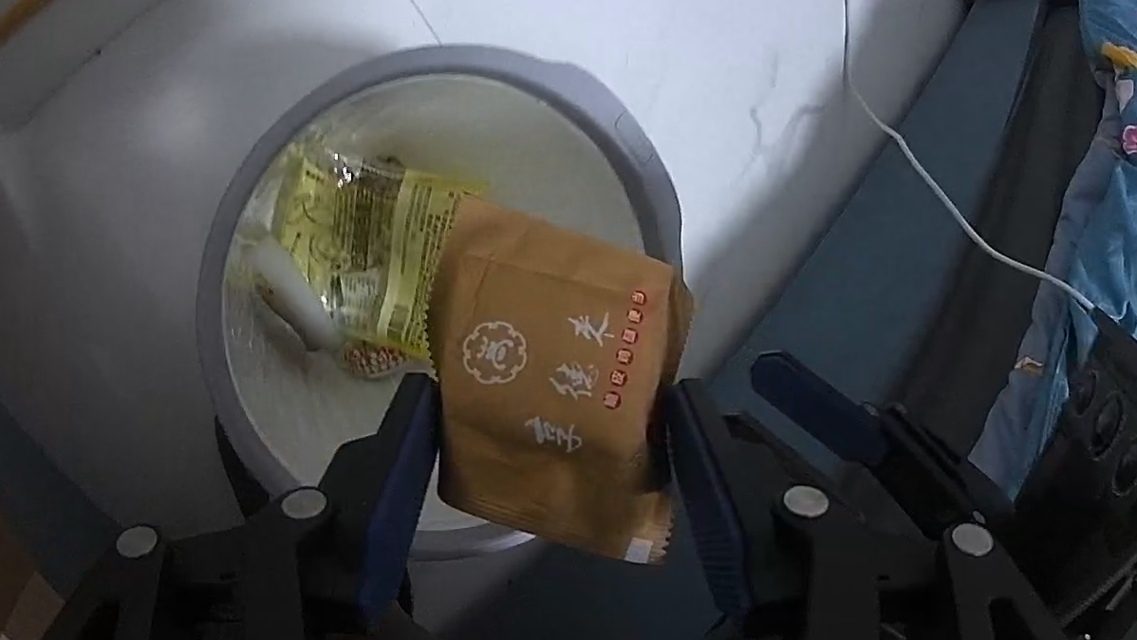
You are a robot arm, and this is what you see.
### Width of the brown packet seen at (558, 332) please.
~4.3 cm

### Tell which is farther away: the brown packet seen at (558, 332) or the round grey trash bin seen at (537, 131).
the round grey trash bin

